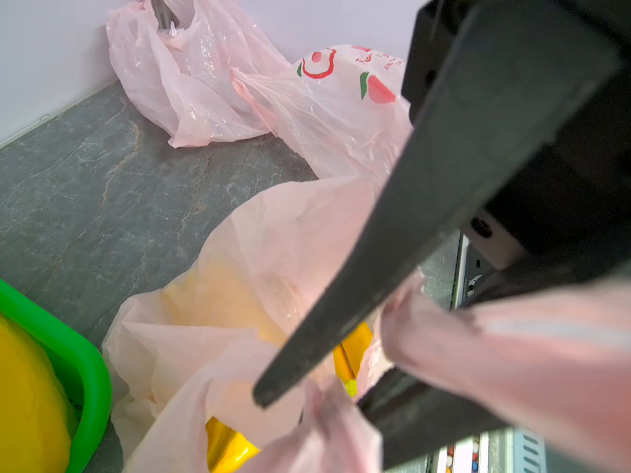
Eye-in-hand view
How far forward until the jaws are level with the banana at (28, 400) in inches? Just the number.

2.6

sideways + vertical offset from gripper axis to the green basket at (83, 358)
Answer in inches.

left: 7.4, then down: 3.5

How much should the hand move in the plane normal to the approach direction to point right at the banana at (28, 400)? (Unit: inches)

left: 8.0, then down: 3.6

